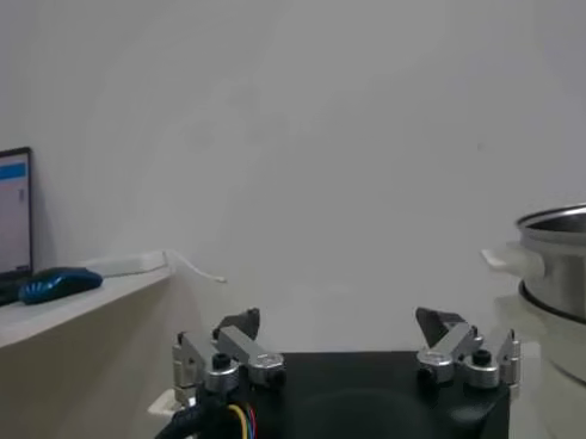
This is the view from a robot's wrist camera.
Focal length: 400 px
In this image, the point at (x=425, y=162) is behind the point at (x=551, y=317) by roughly 312 millimetres.
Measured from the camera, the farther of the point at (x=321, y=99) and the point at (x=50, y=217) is the point at (x=50, y=217).
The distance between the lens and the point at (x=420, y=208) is 634 millimetres.
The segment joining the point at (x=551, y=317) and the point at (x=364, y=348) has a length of 381 millimetres.
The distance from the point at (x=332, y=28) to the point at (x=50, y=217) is 619 millimetres.
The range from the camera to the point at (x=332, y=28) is 655 millimetres.
